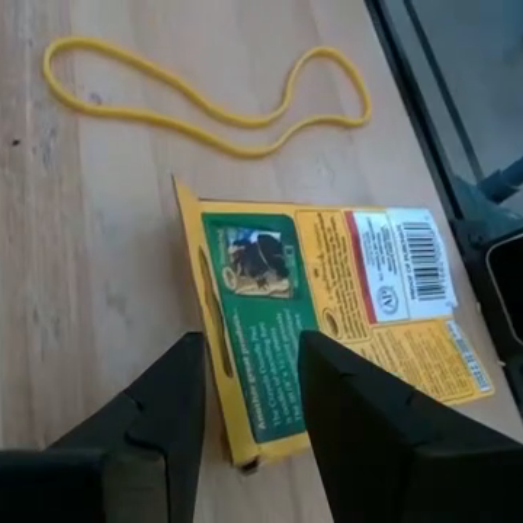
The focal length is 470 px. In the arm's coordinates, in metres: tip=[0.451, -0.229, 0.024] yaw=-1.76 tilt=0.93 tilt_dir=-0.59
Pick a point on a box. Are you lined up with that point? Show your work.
Box: pixel (334, 270)
Spot straight below the gripper: (235, 354)
Gap right in the image ~ 0.038 m
Gap up in the image ~ 0.033 m
Image right, in the arm's axes = (cos(yaw), sin(yaw)) = (cos(-1.76), sin(-1.76)) = (-0.188, -0.982)
Image up, in the arm's axes = (-sin(yaw), cos(yaw)) = (0.982, -0.188)
Move = gap right * image right + gap up * image up = 0.038 * (-0.188, -0.982) + 0.033 * (0.982, -0.188) = (0.025, -0.044) m
New position = tip + move = (0.451, -0.229) + (0.025, -0.044) = (0.476, -0.273) m
Length of the move = sqrt(0.025**2 + (-0.044)**2) = 0.051 m
Lined up (within 0.02 m)? 0.051 >= 0.02, so no
